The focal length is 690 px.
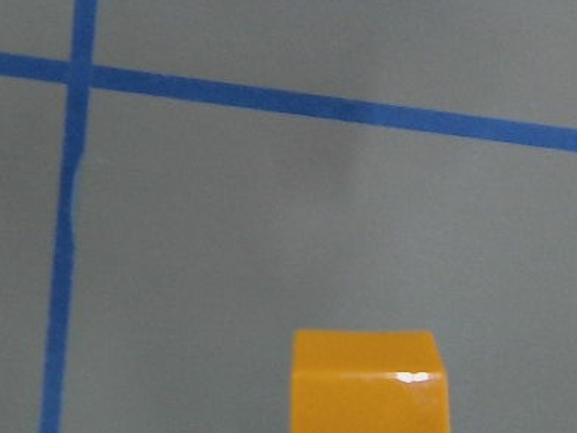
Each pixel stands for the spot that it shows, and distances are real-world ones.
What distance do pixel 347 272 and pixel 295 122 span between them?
0.071 m

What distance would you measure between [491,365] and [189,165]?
16.5 centimetres

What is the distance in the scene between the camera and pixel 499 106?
29.3cm

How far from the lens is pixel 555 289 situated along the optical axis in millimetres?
308

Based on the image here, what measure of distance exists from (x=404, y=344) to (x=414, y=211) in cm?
15.7

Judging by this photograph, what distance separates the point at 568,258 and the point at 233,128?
16.0 cm

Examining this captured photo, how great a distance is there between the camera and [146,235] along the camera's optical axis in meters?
0.312

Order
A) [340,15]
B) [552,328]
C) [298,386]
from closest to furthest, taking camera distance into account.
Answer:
[298,386] < [340,15] < [552,328]

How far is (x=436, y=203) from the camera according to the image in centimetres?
30.3

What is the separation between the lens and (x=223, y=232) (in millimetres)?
310

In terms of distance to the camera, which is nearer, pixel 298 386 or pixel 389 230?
pixel 298 386

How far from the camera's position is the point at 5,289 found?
320mm

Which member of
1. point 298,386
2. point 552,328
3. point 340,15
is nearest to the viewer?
point 298,386

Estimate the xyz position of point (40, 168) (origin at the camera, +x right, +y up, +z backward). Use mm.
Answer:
(-110, 22, -308)

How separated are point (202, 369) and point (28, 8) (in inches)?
7.04

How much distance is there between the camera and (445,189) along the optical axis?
30.2 centimetres

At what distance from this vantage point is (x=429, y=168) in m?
0.300

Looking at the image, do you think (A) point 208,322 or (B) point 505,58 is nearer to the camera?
(B) point 505,58

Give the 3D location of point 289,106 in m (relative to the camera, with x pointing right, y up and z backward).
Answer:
(0.001, 0.048, -0.298)

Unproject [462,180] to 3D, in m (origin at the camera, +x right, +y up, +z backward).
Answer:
(0.077, 0.016, -0.300)

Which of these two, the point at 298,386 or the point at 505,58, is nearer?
the point at 298,386

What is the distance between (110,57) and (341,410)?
21.0 cm

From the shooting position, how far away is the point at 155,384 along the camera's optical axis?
1.068 ft
